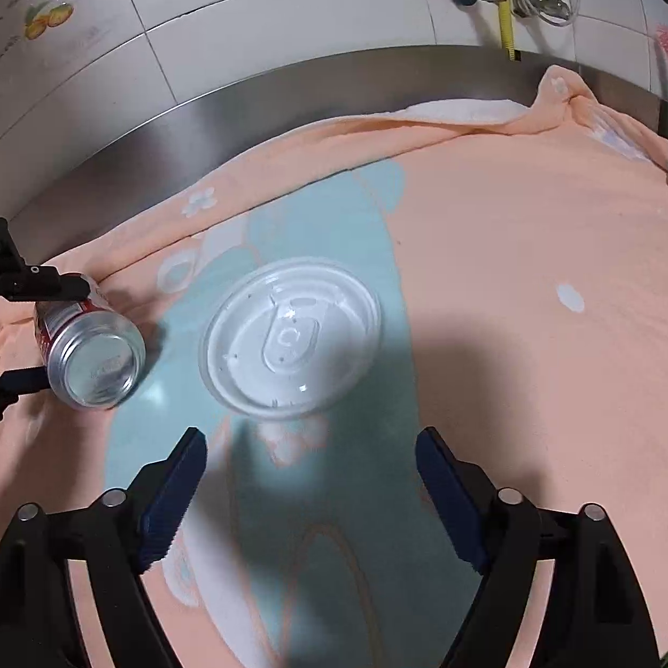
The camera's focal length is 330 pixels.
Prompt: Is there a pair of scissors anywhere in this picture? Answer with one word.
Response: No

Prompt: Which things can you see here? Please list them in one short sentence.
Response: There is a metal drink can, a clear plastic lid, a peach and teal patterned cloth, white tiles and black gripper fingers.

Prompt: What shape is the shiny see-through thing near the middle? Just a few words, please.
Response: Round, like a disc

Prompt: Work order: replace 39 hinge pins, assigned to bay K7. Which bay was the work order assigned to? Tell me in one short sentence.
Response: The work order was assigned to bay K7.

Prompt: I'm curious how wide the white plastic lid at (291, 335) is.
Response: about 0.099 m

